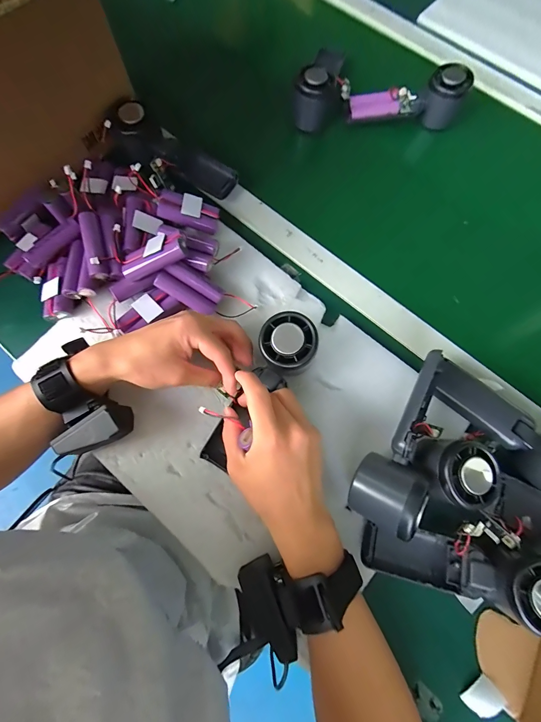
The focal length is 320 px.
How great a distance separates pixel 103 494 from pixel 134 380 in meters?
0.285

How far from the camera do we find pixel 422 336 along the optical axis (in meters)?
0.361

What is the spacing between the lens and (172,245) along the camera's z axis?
30.2 cm

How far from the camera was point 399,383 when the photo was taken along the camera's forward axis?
33.8cm

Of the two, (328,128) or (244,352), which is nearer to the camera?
(244,352)

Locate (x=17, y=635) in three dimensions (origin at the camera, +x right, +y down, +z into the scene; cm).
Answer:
(-16.8, 18.2, 21.1)

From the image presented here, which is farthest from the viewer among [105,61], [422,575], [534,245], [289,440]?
[534,245]

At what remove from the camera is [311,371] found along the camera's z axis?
0.343 metres

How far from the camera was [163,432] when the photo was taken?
0.320 metres

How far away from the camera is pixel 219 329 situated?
0.310m

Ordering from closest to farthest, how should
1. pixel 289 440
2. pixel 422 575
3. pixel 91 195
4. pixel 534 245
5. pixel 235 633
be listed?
1. pixel 289 440
2. pixel 422 575
3. pixel 91 195
4. pixel 235 633
5. pixel 534 245

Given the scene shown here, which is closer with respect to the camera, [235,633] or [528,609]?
[528,609]

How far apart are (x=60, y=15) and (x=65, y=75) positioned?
70 millimetres

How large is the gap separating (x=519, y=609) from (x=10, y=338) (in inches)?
21.11

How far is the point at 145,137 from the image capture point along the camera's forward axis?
393 millimetres

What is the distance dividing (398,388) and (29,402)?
1.161 ft

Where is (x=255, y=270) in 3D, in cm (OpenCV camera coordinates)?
(-1.8, -10.8, 37.9)

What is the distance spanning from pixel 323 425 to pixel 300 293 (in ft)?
0.501

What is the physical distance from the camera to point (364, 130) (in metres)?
0.470

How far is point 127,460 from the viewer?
0.309 meters

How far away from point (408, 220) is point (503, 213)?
140mm

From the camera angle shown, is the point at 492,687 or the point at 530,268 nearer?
the point at 492,687

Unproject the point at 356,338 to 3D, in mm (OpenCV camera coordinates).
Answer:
(97, -25, 356)
